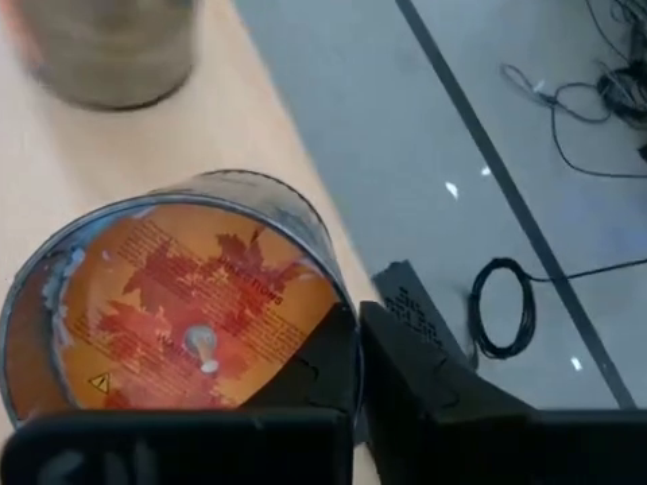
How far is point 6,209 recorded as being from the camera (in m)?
0.16

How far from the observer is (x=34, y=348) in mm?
101

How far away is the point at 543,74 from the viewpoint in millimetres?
1855

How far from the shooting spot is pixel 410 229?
1426 mm

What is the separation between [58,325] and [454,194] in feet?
5.00

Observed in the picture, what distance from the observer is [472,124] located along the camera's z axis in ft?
5.40

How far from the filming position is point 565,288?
5.175ft

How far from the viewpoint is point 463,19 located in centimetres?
178.3

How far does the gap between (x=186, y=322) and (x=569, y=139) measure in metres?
2.04

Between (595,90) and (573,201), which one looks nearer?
(573,201)

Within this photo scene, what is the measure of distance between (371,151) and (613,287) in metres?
1.07

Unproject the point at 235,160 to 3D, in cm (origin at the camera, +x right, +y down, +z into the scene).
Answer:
(-4.1, -3.8, 20.0)

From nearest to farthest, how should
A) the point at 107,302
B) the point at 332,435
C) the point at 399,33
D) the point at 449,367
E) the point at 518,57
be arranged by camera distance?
the point at 332,435, the point at 449,367, the point at 107,302, the point at 399,33, the point at 518,57

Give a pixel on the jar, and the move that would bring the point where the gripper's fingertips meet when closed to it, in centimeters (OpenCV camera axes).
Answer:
(175,324), offset (-4.7, 0.3, 0.4)

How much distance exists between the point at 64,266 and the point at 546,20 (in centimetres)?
236.2

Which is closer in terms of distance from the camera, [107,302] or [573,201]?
[107,302]

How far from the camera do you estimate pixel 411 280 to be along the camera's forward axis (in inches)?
53.28

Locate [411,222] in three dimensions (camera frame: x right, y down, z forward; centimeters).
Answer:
(28.9, -6.4, 143.5)
